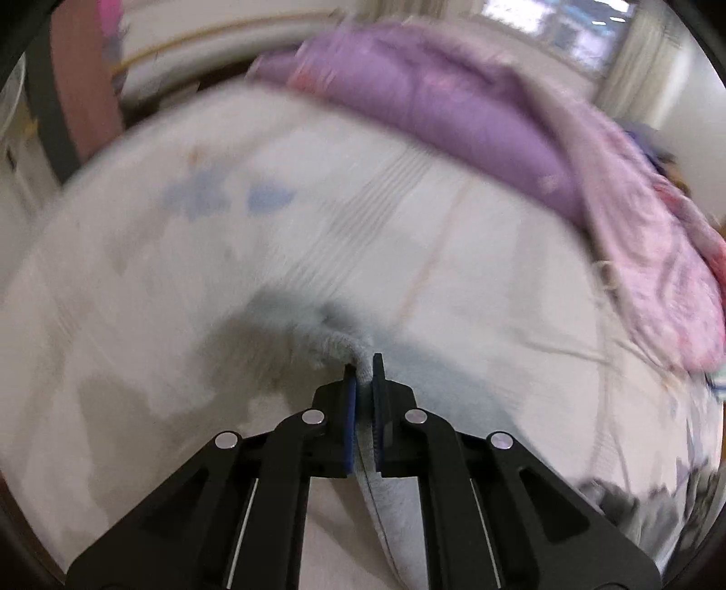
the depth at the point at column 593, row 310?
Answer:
0.303 m.
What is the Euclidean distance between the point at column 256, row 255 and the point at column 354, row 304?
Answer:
0.107 m.
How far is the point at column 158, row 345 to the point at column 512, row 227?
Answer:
0.447 m.
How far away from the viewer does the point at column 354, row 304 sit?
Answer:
0.247 m.
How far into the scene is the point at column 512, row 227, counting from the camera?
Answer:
0.350 m.
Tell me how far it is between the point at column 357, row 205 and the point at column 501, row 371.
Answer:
0.237 m.
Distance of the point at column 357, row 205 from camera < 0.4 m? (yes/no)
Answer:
Yes.
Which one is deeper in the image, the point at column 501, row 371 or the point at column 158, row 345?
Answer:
The point at column 501, row 371.
